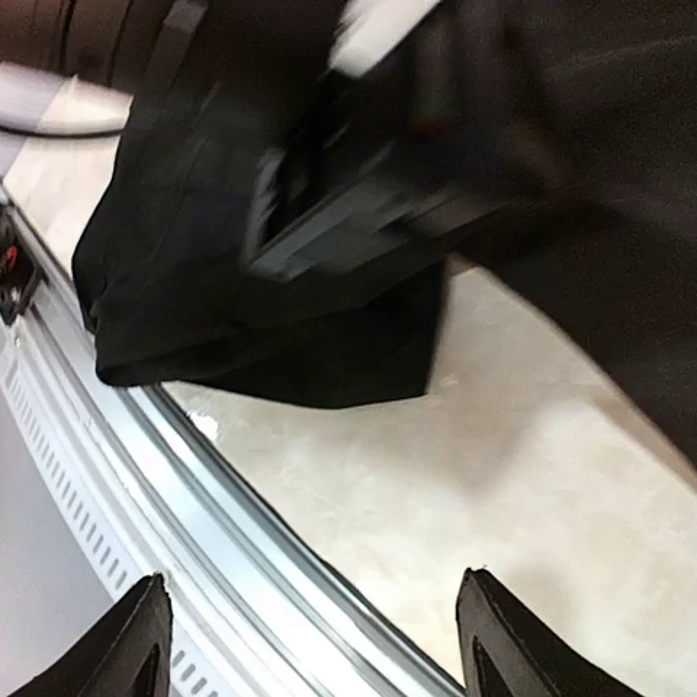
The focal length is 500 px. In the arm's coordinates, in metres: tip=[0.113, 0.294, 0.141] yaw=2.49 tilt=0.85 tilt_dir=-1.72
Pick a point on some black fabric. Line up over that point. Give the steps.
Black fabric: pixel (643, 95)
Where the gripper would land: (457, 536)
Gap right in the image ≈ 0.132 m
Gap up in the image ≈ 0.199 m
Image right, in the arm's axes = (cos(yaw), sin(yaw)) = (cos(2.49), sin(2.49)) = (-0.795, 0.606)
Image up, in the arm's axes = (-sin(yaw), cos(yaw)) = (-0.606, -0.795)
Move = gap right × image right + gap up × image up = 0.132 × (-0.795, 0.606) + 0.199 × (-0.606, -0.795) = (-0.226, -0.078) m
New position = tip + move = (0.113, 0.294) + (-0.226, -0.078) = (-0.113, 0.216) m
Distance to move = √((-0.226)² + (-0.078)²) = 0.239 m
Lined up to begin with (within 0.02 m)? 0.239 ≥ 0.02, so no
